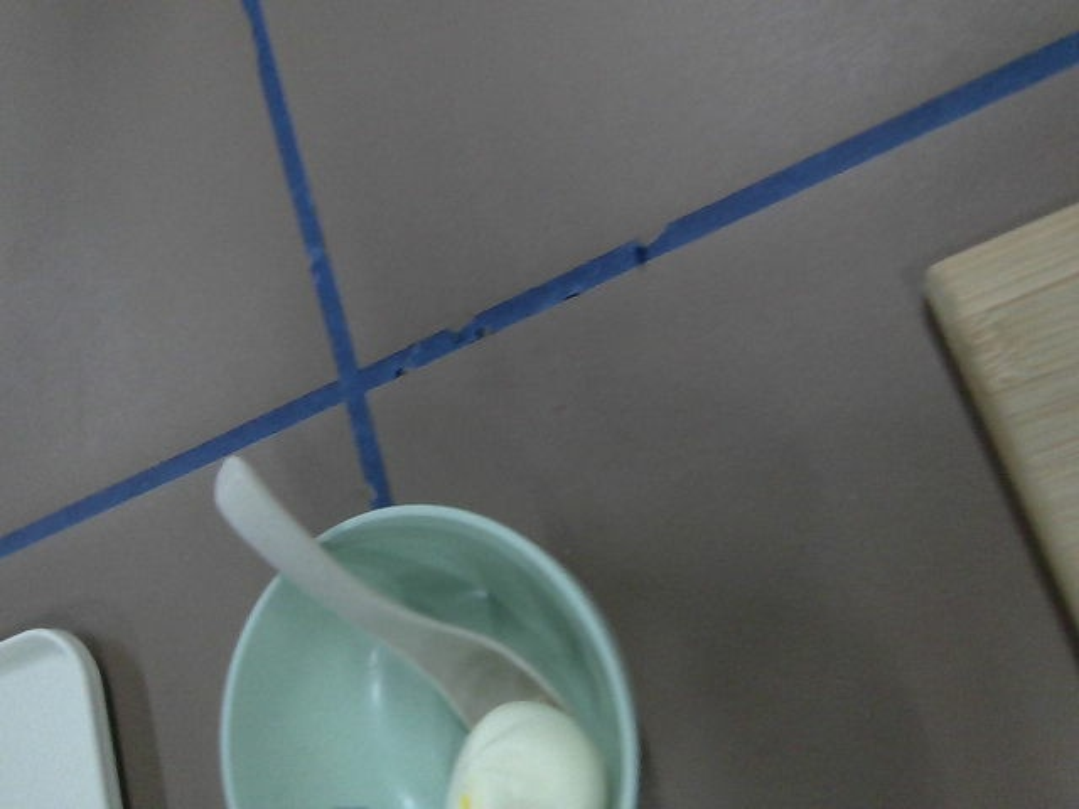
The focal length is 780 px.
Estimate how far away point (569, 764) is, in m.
0.240
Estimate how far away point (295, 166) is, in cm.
34.6
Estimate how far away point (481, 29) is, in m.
0.320
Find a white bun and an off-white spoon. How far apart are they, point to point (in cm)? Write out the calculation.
White bun: pixel (528, 760), depth ≈ 24.0 cm
Off-white spoon: pixel (312, 560), depth ≈ 24.2 cm
Difference across the image ≈ 9.1 cm
Depth difference = 24.2 − 24.0 = 0.2 cm
Total distance = √(difference across the image² + depth difference²) = √(9.1² + 0.2²) = 9.1 cm
